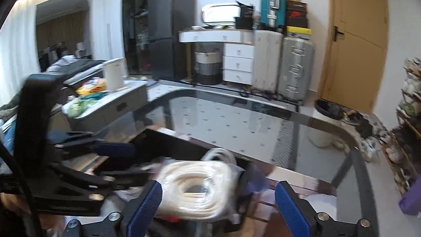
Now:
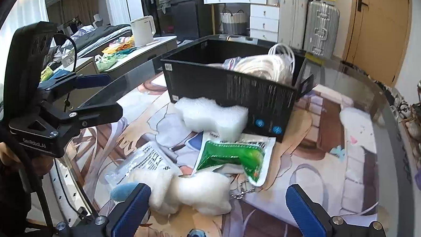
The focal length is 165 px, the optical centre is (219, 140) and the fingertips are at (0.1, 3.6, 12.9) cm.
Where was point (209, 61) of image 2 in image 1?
[147, 155]
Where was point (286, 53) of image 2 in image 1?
[223, 160]
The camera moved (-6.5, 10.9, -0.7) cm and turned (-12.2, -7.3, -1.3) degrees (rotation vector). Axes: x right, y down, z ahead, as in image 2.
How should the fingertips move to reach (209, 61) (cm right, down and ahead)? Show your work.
Match in image 1: (147, 155)
Lens distortion: too large to triangulate
Depth ≈ 28.0 cm
Right of the camera ≈ -1.8 cm
Down from the camera ≈ -14.7 cm
Offset = (right, down, depth) − fingertips = (-1.8, -14.7, 28.0) − (0.1, 3.6, 12.9) = (-1.9, -18.3, 15.1) cm
Would closing now pinch that exact spot? no
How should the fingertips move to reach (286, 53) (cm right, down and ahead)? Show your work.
Match in image 1: (223, 160)
Lens distortion: too large to triangulate
Depth ≈ 19.6 cm
Right of the camera ≈ 9.5 cm
Down from the camera ≈ -12.4 cm
Offset = (right, down, depth) − fingertips = (9.5, -12.4, 19.6) − (0.1, 3.6, 12.9) = (9.4, -16.0, 6.7) cm
Would closing now pinch that exact spot? no
